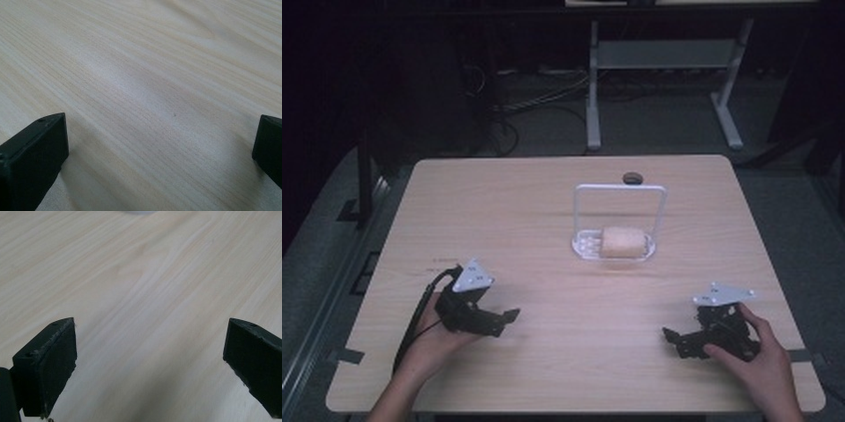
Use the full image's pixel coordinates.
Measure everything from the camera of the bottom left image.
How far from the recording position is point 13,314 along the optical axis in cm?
15.8

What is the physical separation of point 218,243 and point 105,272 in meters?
0.122

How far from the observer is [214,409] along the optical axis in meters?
0.128

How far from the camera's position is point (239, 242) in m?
0.206

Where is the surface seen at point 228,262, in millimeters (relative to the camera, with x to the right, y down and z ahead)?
(85, -53, 191)

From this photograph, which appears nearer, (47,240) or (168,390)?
(168,390)

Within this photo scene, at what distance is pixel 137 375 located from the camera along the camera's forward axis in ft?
0.448

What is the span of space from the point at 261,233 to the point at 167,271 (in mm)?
122

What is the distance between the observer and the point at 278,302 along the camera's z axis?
0.169m

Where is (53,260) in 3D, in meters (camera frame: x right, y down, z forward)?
(-0.086, -0.056, 0.189)

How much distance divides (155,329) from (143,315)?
0.049 feet

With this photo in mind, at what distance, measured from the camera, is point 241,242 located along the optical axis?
8.10 inches

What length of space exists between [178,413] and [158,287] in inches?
3.99

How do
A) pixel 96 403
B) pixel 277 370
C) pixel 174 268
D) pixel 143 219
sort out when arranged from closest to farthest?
pixel 277 370
pixel 96 403
pixel 174 268
pixel 143 219

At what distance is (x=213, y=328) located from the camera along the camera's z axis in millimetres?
156

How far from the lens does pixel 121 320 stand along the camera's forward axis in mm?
158

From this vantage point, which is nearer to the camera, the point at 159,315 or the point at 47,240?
the point at 159,315
